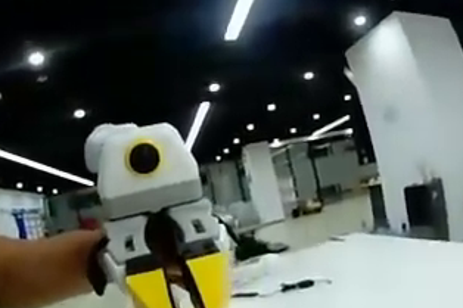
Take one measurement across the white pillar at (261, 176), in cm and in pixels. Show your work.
Actual size ~ 149.9 cm
Edge pixels: (254, 145), (272, 221)
Size in pixels = sqrt((272 - 254)**2 + (221 - 145)**2) = 78 px
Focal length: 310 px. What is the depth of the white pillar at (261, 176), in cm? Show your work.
Distance from the camera = focal length * actual size / size in pixels = 310 * 149.9 / 78 = 595.8 cm
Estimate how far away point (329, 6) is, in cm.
258.5
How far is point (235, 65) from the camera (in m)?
3.60
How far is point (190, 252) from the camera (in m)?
0.19
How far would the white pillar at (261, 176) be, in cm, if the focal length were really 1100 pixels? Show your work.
Distance from the camera = focal length * actual size / size in pixels = 1100 * 149.9 / 78 = 2114.0 cm
